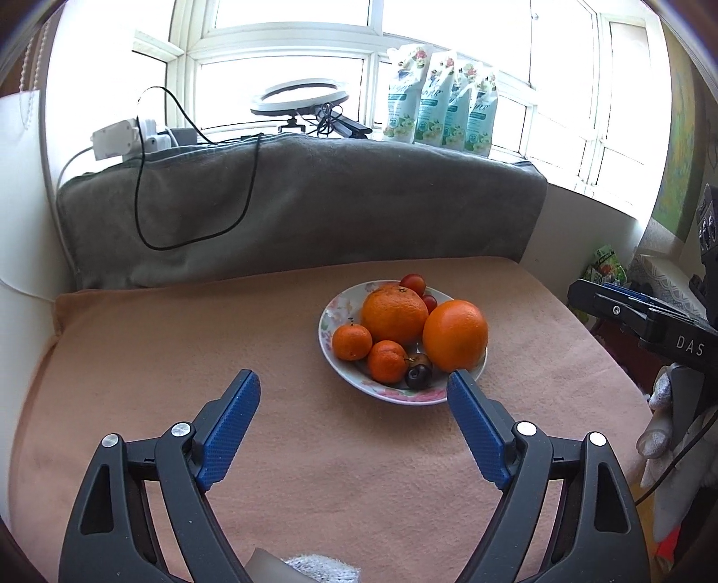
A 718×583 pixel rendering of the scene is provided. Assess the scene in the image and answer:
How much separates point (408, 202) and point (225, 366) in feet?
1.010

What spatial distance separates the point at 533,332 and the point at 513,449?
0.329m

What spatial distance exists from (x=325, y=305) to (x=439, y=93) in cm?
47.4

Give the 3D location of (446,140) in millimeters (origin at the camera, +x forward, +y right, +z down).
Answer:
(503, 199, -341)

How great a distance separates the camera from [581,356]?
11.19 inches

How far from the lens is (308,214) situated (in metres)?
0.321

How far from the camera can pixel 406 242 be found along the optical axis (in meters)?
0.404

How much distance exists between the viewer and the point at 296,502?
0.527 ft

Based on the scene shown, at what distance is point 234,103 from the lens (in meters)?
0.797

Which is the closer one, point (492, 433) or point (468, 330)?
point (492, 433)

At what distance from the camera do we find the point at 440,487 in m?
0.172

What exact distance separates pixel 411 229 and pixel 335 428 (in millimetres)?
291

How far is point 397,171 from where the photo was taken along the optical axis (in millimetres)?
327

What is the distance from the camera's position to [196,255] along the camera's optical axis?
317mm

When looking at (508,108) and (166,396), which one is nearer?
(166,396)

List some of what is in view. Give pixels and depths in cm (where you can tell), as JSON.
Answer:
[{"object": "ring light", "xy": [299, 97]}, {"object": "flowered plate", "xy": [326, 324], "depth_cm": 28.3}, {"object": "dark plum", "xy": [418, 376], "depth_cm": 23.4}, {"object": "black cable", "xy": [136, 209]}, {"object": "grey towel-covered backrest", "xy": [314, 202], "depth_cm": 31.6}]

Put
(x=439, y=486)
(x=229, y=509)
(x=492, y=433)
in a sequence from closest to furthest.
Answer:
1. (x=492, y=433)
2. (x=229, y=509)
3. (x=439, y=486)

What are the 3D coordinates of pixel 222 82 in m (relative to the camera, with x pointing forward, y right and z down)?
(0.723, -0.504, -0.829)
